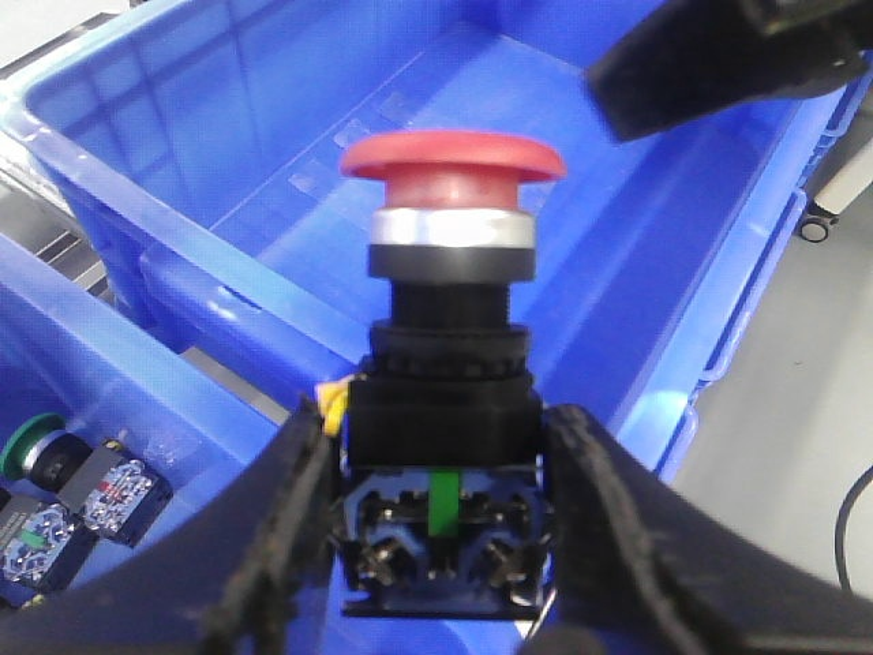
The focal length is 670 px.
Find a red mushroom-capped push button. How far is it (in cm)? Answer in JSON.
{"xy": [434, 169], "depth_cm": 10.8}
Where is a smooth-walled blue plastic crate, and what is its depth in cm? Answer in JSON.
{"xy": [193, 126], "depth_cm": 39.5}
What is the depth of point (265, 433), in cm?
22.2
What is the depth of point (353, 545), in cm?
10.8
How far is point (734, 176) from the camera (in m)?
0.524
